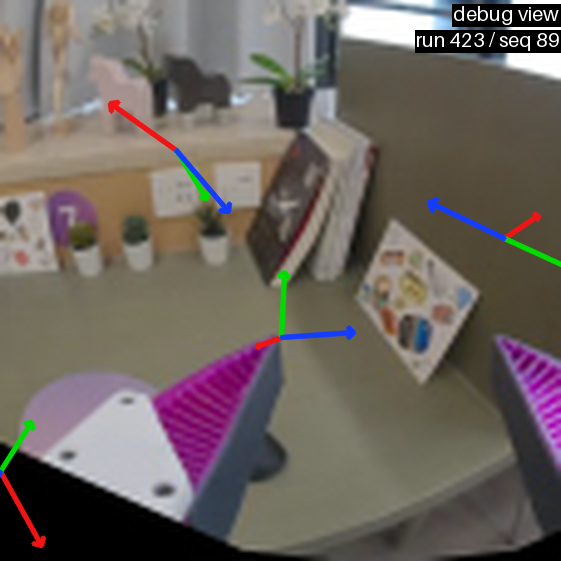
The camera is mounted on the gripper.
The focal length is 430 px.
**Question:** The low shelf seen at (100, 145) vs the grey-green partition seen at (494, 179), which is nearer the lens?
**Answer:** The grey-green partition

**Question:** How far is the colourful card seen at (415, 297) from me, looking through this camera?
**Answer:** 57.4cm

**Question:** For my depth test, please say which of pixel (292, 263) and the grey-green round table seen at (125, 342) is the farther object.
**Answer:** Pixel (292, 263)

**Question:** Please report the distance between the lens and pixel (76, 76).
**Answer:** 92.4cm

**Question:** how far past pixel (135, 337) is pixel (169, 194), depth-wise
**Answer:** 14.1cm

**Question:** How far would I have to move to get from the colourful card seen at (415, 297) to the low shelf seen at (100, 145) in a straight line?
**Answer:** 61.4cm

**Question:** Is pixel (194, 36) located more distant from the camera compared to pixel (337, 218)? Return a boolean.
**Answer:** True

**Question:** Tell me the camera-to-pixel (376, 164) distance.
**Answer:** 65.9cm

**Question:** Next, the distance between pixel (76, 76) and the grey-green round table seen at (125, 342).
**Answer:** 71.6cm

